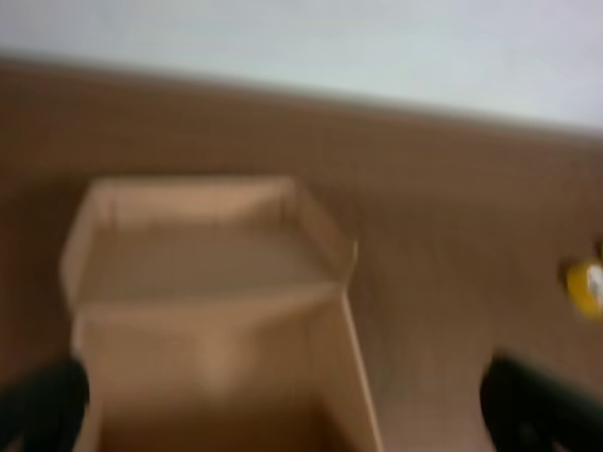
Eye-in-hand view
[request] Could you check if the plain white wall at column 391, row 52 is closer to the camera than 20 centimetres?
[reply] no
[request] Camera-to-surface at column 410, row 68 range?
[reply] about 52.5 centimetres
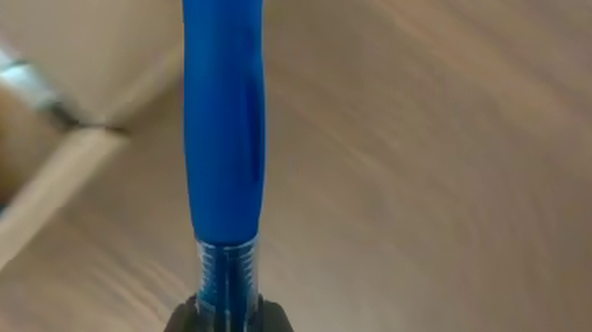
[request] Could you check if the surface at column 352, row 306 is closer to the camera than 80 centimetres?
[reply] yes
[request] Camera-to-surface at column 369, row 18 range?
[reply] about 39.3 centimetres
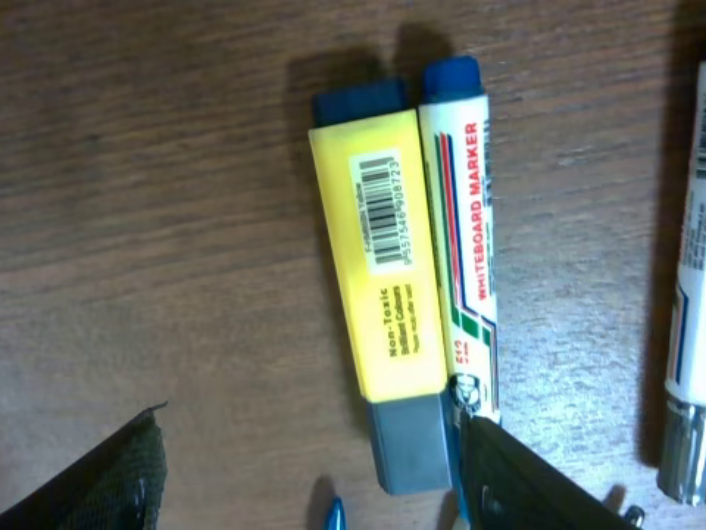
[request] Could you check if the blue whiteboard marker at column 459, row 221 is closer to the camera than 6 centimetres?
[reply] no
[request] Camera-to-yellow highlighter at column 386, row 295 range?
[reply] about 12.4 centimetres
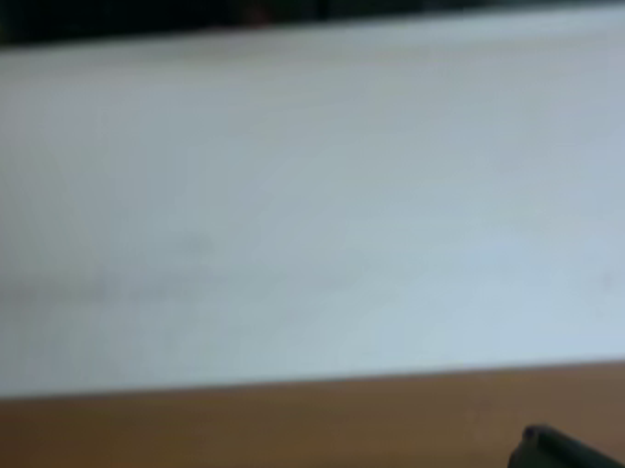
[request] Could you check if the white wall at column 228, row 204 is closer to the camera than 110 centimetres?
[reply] yes
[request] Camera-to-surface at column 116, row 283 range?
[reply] about 64.3 centimetres
